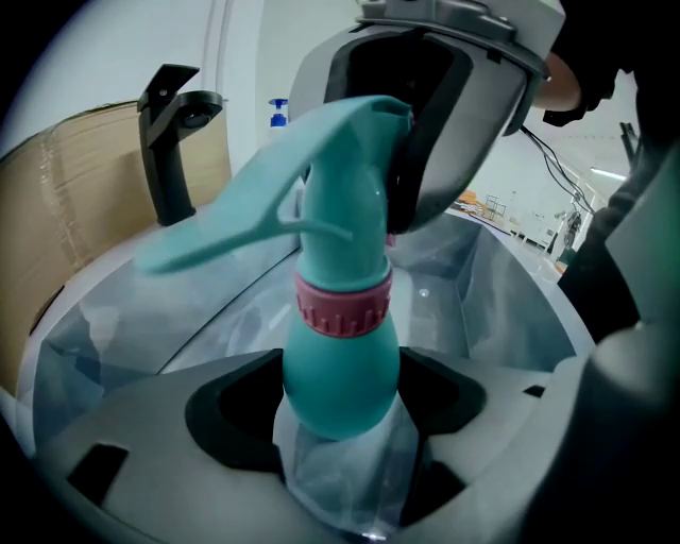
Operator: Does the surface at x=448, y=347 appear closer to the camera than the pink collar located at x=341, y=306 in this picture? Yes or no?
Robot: No.
